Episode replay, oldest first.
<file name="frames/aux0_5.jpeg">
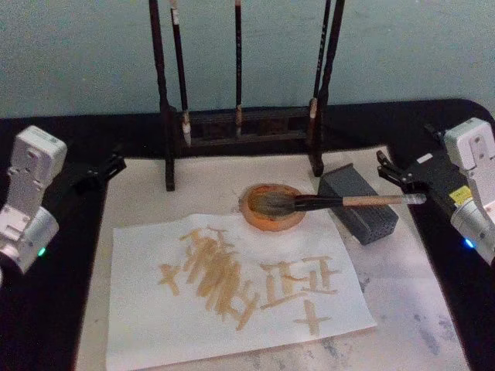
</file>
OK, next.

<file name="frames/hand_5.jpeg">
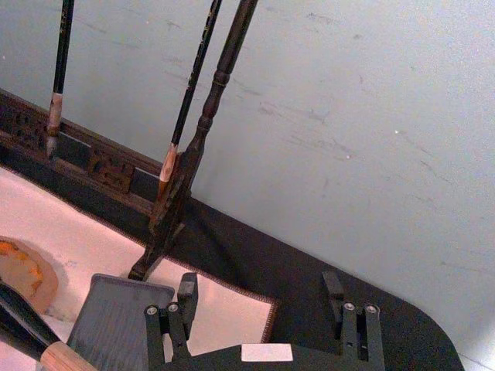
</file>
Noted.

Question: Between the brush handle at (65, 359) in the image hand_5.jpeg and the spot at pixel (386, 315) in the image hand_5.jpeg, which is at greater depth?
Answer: spot at pixel (386, 315) in the image hand_5.jpeg

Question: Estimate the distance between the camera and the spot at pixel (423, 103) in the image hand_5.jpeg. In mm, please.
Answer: 350

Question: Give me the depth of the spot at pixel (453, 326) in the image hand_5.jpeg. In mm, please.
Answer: 431

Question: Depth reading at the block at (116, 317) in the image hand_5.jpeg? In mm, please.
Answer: 207

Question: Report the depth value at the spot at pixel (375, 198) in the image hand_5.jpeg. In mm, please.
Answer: 401

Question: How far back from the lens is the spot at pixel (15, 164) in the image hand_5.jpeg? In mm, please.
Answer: 380

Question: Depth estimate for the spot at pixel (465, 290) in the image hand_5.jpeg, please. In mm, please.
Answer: 410

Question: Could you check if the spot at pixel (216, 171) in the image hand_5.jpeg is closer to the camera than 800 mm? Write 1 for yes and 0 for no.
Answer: 1

